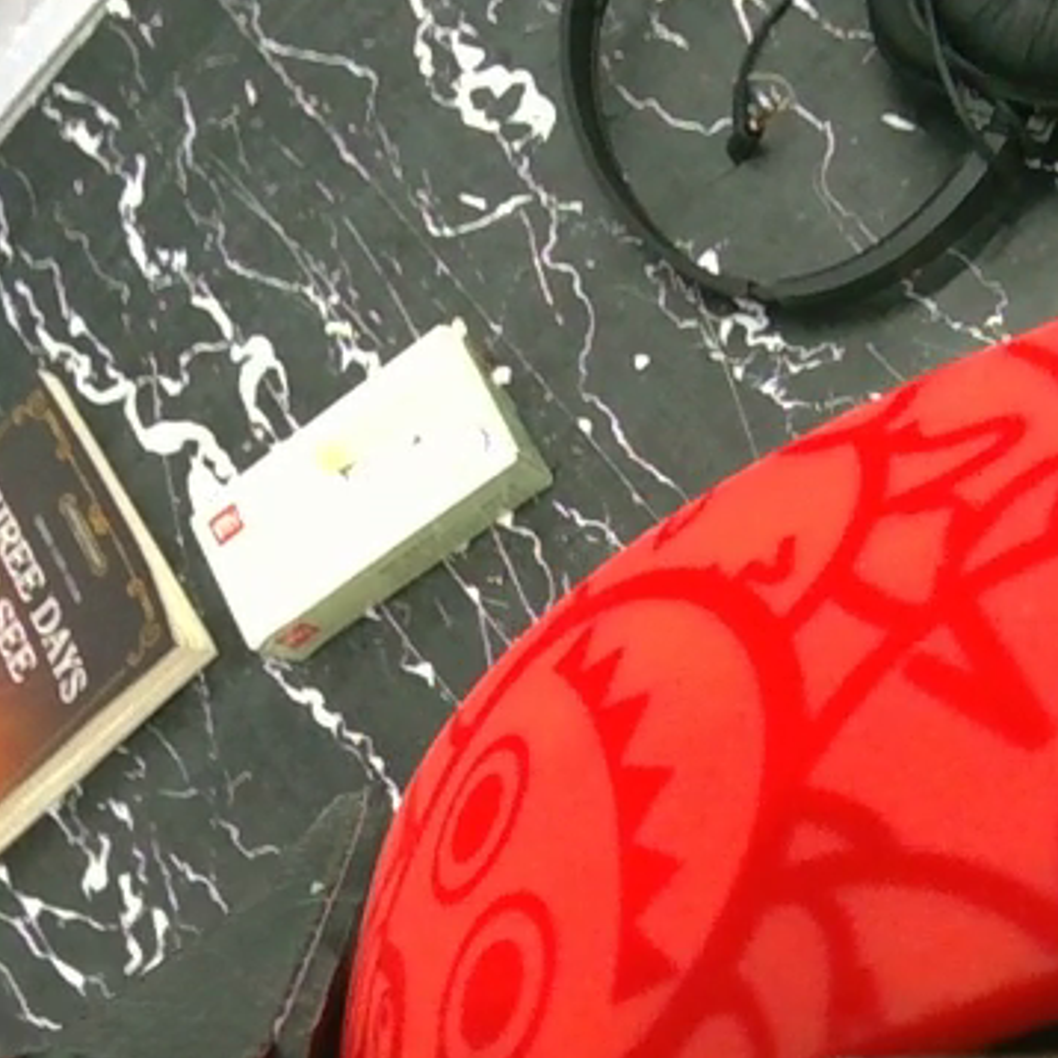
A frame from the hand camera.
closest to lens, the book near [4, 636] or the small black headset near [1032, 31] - the small black headset
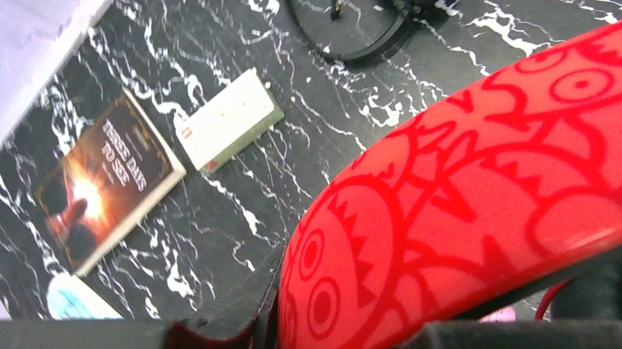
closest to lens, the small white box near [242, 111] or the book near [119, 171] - the small white box
